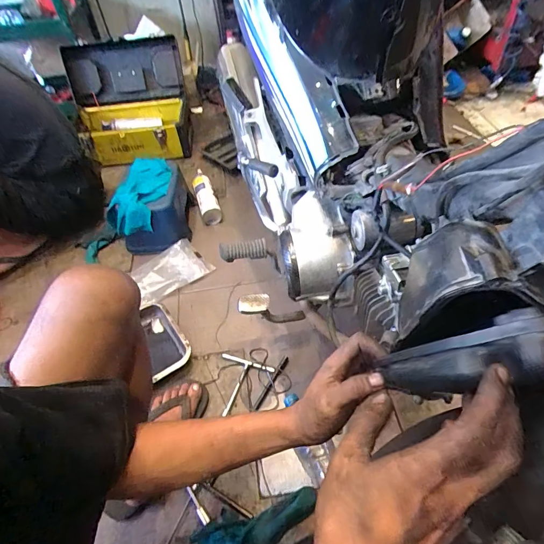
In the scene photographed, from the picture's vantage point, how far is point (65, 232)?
1.215 m

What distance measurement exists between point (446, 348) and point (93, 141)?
65.11 inches

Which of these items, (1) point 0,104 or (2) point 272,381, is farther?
(1) point 0,104

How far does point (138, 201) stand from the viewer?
111.0 centimetres

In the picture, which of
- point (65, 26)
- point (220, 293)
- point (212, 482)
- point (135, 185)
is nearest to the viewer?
point (212, 482)

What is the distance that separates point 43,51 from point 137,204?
5.151 feet

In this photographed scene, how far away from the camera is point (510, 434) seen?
230 mm

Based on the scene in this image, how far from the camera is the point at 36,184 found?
113.3cm

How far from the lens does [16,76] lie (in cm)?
115.5

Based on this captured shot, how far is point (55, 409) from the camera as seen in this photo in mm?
385

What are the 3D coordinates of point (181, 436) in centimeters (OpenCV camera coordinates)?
(-10.6, 19.4, 43.2)

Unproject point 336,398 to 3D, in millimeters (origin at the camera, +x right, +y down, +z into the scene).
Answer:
(63, 123, 358)

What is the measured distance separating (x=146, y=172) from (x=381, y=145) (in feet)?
2.926

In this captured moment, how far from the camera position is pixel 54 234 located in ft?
3.966

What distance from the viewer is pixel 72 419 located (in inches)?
15.41

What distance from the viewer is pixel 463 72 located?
1750mm

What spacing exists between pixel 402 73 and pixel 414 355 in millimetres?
456

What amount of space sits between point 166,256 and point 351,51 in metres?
0.802

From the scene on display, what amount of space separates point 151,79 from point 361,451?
74.18 inches

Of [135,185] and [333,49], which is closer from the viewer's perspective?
[333,49]

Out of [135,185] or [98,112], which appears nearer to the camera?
[135,185]

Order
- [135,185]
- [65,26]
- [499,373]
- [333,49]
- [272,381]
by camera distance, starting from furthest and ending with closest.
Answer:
[65,26] → [135,185] → [272,381] → [333,49] → [499,373]

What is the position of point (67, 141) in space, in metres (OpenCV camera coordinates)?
(-0.657, -0.420, 1.176)
